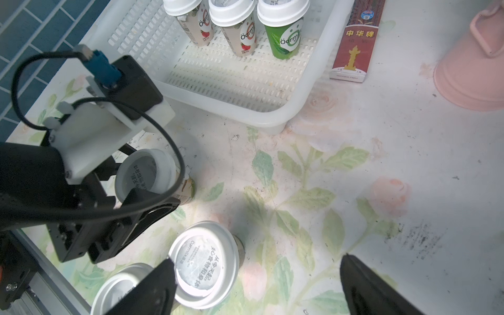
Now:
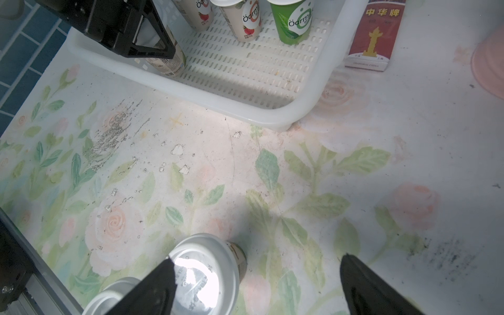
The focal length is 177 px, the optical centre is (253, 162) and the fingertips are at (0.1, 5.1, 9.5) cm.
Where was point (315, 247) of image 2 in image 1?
[305, 235]
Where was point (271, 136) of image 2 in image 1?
[265, 138]
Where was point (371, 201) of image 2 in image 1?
[353, 193]
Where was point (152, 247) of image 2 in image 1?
[156, 241]
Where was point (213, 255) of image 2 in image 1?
[217, 238]
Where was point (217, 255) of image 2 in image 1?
[220, 238]
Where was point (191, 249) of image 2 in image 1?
[196, 233]
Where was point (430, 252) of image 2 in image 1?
[404, 235]
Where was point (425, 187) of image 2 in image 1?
[398, 180]
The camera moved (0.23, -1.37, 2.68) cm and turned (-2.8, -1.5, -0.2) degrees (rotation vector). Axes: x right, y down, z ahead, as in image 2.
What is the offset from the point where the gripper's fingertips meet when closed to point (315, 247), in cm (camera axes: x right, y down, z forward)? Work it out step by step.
In image 1: (305, 235)
Lens distortion: small
Corrected for the turn = (305, 235) rotated by (2.8, 1.5, 0.2) degrees = (309, 226)
Disparity in y = 226 - 247 = -21 px
Pixels from centre = 226 - 162 = 64 px
Depth = (focal length · move down - pixels from centre · move ahead) / disparity = (177 · (-1.37) - 64 · 2.68) / (-21) = (-242.49 - 171.52) / (-21) = -414.01 / (-21) = 19.7 cm
Right of the camera ≈ 6.8 cm
Down from the camera ≈ 8.8 cm
Offset = (right, down, depth) - fingertips = (6.8, 8.8, 19.7) - (0.1, 5.1, 9.5) = (6.7, 3.7, 10.2) cm
Is that point where the fingertips would close? no
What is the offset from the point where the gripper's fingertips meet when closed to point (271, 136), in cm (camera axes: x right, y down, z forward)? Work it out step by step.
In image 1: (265, 138)
Lens distortion: small
Corrected for the turn = (265, 138) rotated by (2.8, 1.5, 0.2) degrees = (270, 129)
Disparity in y = 129 - 136 = -7 px, too small to triangulate
Estimated depth ≈ 24.5 cm
Right of the camera ≈ 2.4 cm
Down from the camera ≈ -3.4 cm
Offset = (right, down, depth) - fingertips = (2.4, -3.4, 24.5) - (0.1, 5.1, 9.5) = (2.3, -8.5, 15.0) cm
Is that point where the fingertips would close? no
